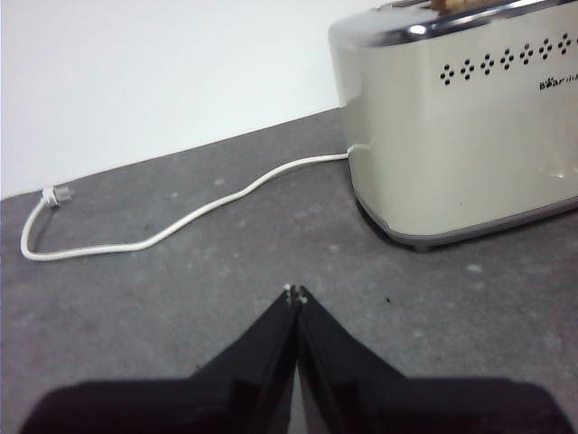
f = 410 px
Q: Tell me the distance between the camera and the surface at column 494, row 178.
A: 30.0 centimeters
Q: Tell me the distance between the camera and the surface at column 110, row 230.
A: 52.1 centimeters
Q: Tell me the distance between the camera and the surface at column 129, row 173.
A: 69.9 centimeters
